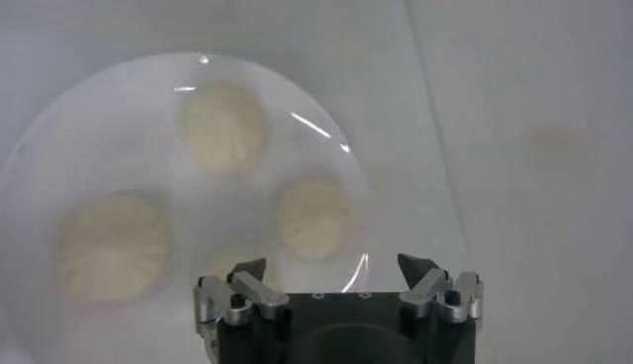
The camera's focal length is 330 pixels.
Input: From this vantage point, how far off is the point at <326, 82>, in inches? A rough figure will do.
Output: 15 inches
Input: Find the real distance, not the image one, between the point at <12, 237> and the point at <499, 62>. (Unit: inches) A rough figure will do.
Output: 26 inches
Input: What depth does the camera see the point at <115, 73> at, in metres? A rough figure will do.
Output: 0.27 metres
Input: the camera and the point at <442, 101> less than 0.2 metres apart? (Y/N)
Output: N
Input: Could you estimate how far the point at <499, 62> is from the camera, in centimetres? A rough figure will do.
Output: 55 centimetres
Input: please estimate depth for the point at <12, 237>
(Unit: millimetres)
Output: 234 millimetres
